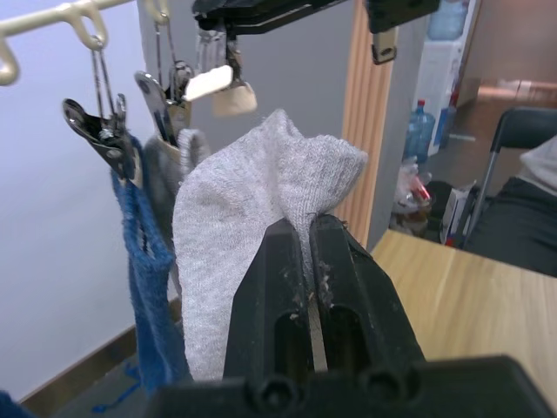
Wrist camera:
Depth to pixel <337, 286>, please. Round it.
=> 7cm.
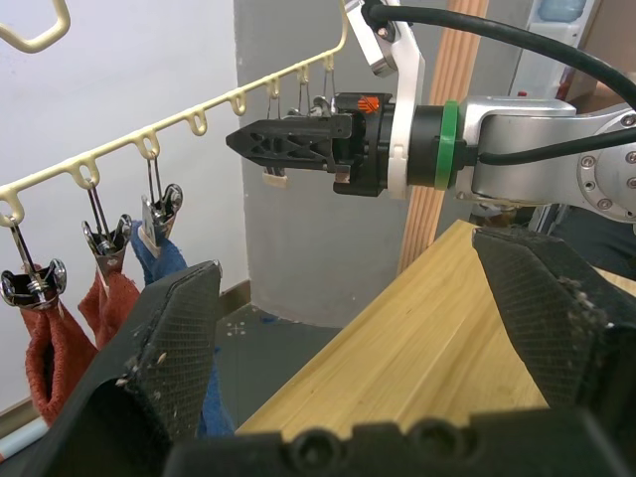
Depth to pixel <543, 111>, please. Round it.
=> 19cm.
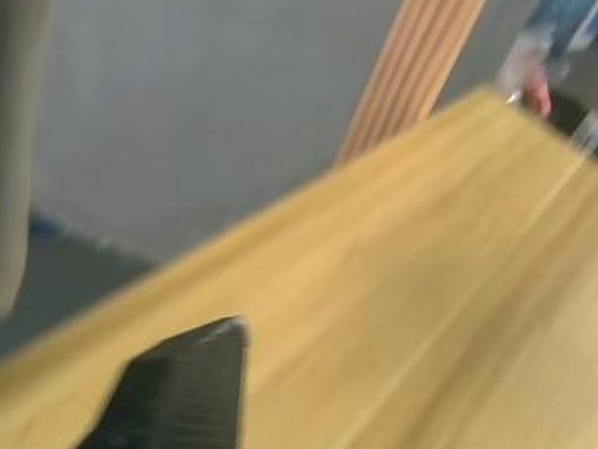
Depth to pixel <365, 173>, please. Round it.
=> 32cm.
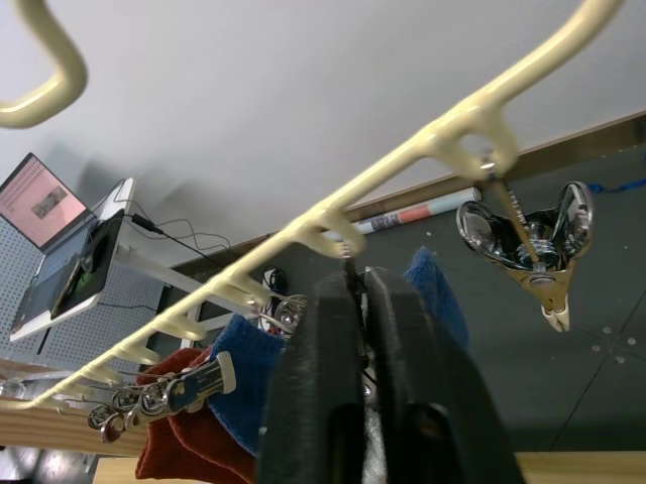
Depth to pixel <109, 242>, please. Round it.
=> 99cm.
